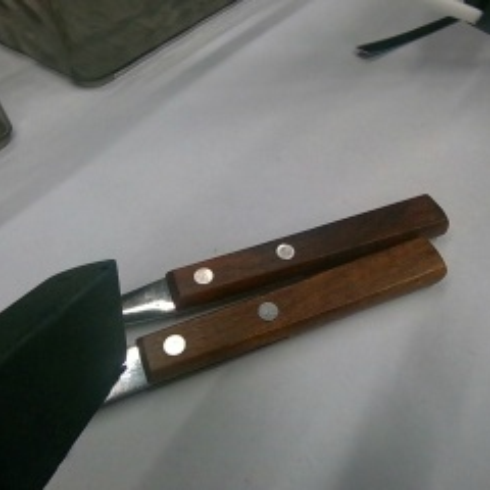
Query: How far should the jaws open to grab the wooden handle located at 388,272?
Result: 0.014 meters
